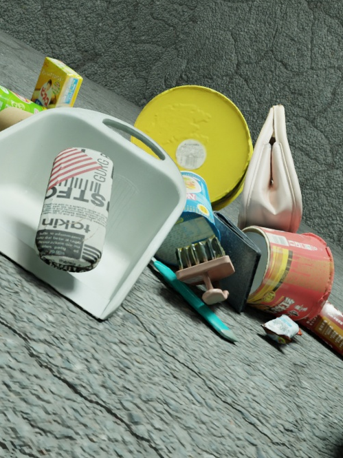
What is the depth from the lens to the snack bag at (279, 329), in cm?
84.2
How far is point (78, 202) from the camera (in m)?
0.581
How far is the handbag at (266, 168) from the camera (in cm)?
102.3
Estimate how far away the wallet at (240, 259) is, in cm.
86.9
